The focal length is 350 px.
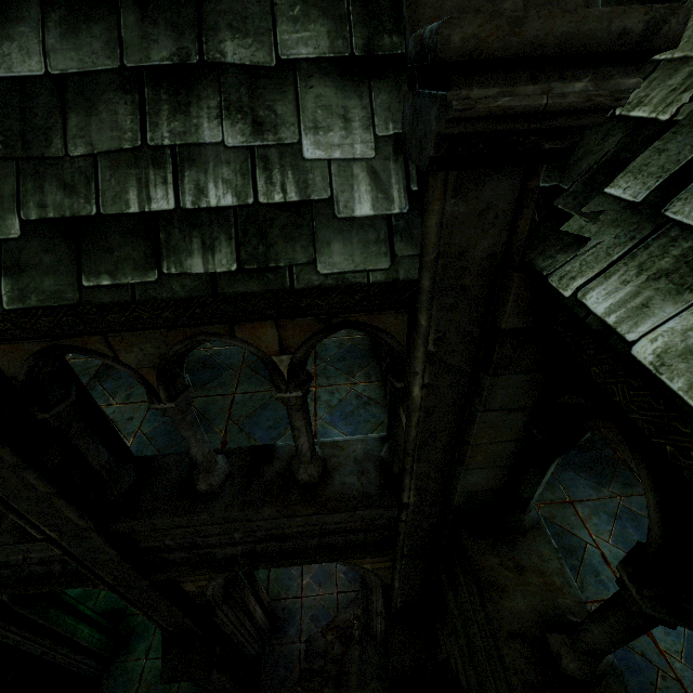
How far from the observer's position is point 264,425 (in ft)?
17.3

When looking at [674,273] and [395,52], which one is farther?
[395,52]

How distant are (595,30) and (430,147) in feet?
1.76

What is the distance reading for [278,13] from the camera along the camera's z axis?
1862mm

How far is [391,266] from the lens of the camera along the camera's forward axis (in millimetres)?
1817

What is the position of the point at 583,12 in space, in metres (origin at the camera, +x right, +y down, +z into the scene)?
(0.65, -0.92, 0.96)

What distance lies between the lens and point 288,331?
2.37 metres

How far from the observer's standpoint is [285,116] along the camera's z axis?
1.84 metres

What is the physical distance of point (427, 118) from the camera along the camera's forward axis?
135 cm

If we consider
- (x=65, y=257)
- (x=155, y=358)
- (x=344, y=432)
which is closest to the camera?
(x=65, y=257)

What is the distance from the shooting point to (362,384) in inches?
231

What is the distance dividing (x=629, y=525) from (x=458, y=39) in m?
4.91

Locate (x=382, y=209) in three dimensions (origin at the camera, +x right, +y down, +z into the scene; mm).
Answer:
(191, -721, 1823)

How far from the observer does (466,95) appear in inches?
41.9

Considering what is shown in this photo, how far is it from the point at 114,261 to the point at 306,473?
2455 mm

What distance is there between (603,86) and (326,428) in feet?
15.4

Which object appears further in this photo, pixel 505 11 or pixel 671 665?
pixel 671 665

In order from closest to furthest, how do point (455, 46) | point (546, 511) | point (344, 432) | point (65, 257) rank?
point (455, 46) → point (65, 257) → point (546, 511) → point (344, 432)

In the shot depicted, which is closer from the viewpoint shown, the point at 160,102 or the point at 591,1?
the point at 591,1

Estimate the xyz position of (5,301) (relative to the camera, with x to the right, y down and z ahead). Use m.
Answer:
(-1.74, -0.23, 1.77)

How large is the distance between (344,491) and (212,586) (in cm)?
301

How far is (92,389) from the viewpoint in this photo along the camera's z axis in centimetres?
611

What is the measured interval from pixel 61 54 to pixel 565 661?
4637 millimetres
